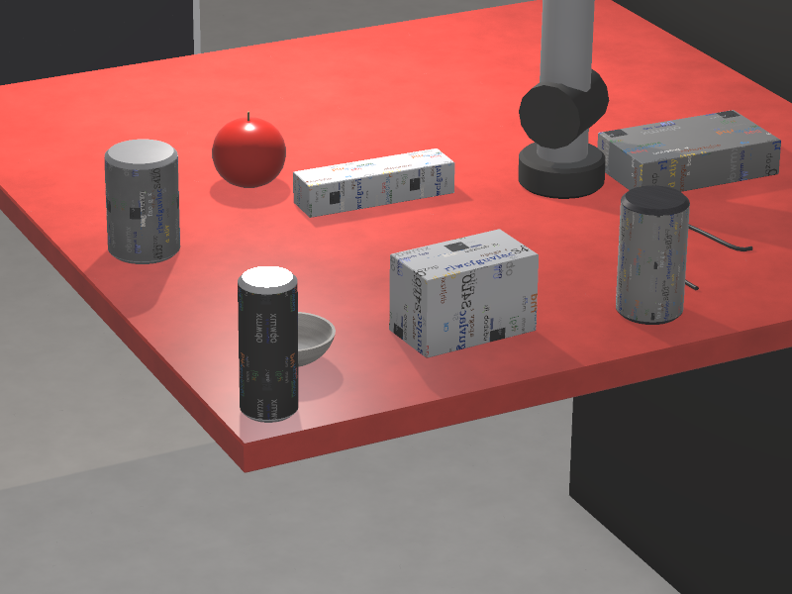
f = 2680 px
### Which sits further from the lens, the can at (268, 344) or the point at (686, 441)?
point at (686, 441)

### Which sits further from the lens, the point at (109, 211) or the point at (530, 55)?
point at (530, 55)

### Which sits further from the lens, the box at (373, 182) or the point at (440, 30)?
point at (440, 30)

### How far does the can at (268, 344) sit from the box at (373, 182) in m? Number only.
0.51

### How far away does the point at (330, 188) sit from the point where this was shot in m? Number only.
2.82

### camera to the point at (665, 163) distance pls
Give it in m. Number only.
2.87

